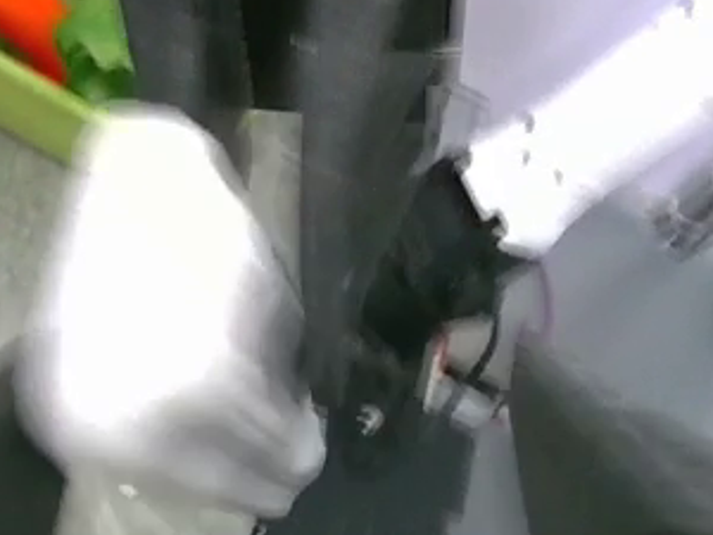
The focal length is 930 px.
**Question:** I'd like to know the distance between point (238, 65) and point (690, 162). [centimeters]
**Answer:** Around 72.9 cm, point to point.

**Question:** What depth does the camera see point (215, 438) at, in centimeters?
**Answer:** 13.2 cm, roughly.

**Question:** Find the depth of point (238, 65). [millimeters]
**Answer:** Looks like 205 mm.

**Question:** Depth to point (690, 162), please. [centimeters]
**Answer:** I'd estimate 85.2 cm.

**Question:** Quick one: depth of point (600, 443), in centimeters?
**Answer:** I'd estimate 10.5 cm.

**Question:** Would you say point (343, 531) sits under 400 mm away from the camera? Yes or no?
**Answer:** No

